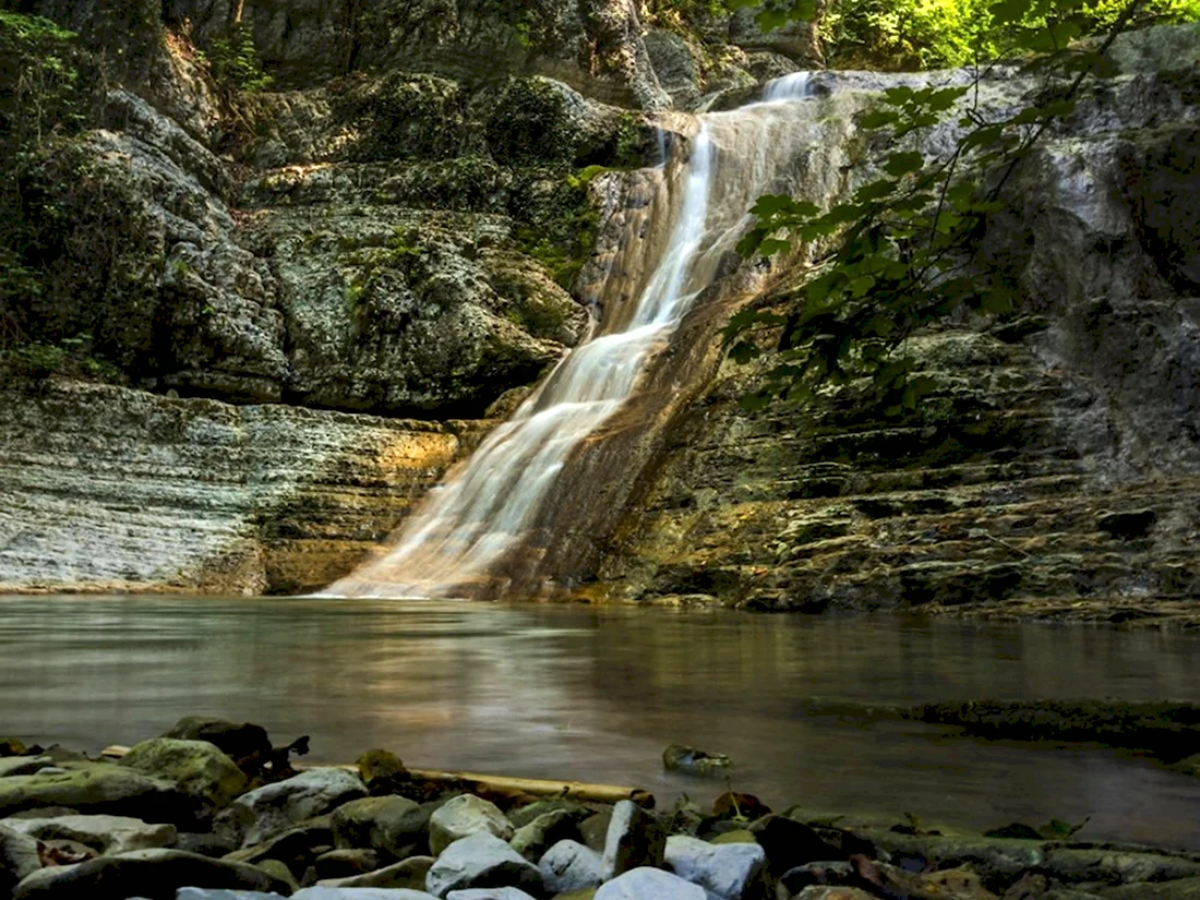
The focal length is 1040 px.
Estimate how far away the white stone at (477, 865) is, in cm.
140.0
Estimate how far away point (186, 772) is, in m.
1.950
